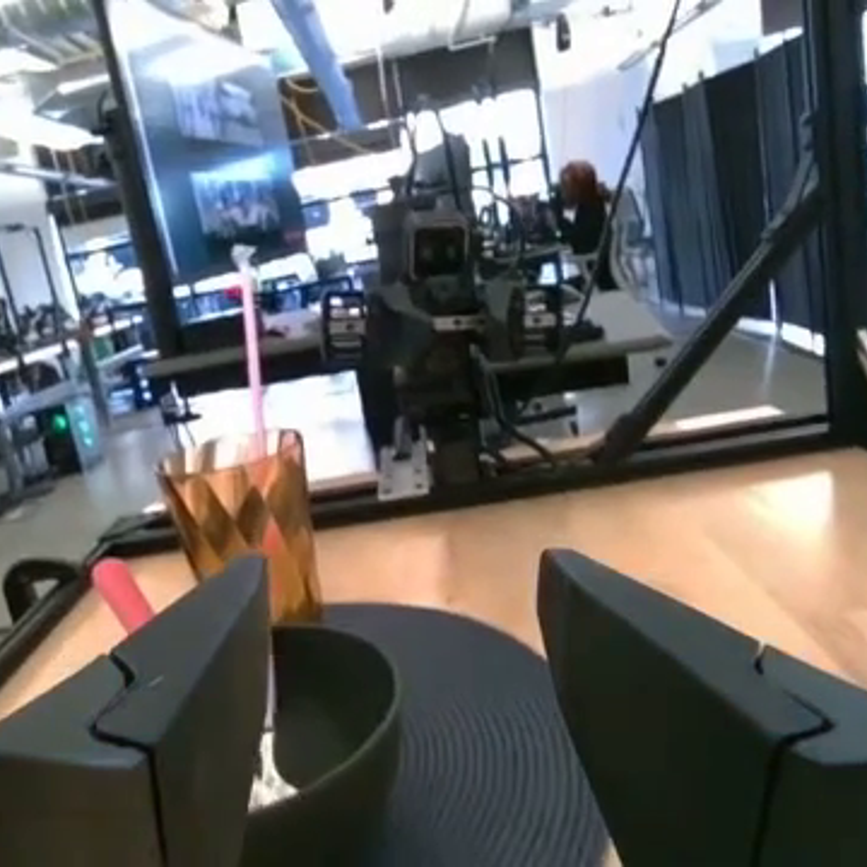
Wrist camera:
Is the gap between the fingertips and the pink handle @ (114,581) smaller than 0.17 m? no
